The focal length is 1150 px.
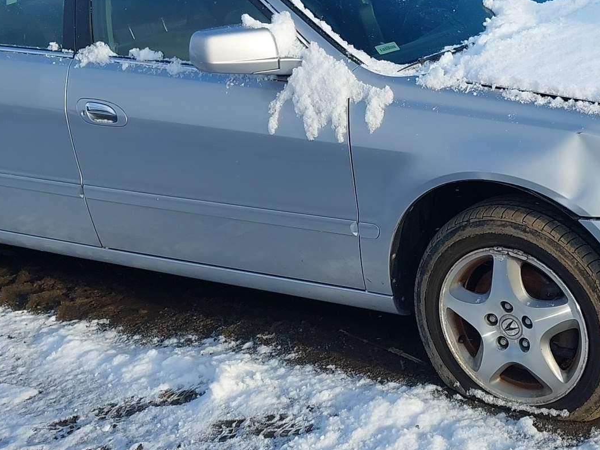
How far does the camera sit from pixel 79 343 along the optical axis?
4.51m

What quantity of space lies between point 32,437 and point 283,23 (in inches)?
61.3

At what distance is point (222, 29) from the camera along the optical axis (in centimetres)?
366

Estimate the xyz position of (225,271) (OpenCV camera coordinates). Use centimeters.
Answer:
(-26, 16, 416)

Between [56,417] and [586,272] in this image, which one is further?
[56,417]

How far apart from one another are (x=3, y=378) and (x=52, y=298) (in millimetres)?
737

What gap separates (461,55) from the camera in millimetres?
3607

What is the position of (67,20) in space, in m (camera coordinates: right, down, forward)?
(-0.87, -0.77, 4.44)

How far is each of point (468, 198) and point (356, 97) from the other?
0.47 meters

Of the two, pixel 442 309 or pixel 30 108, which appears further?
pixel 30 108

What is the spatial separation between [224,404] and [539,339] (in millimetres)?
1090

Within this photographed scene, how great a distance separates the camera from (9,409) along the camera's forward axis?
160 inches

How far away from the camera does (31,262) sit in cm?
550

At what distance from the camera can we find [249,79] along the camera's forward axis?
3858 millimetres

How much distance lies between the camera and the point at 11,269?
5451 mm

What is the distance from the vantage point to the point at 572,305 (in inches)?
129

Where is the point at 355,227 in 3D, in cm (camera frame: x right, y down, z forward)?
(18, 1, 369)

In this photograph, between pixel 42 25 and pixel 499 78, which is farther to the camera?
pixel 42 25

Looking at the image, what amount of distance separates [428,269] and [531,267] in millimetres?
336

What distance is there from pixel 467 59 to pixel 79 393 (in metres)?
1.77

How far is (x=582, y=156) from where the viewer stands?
125 inches
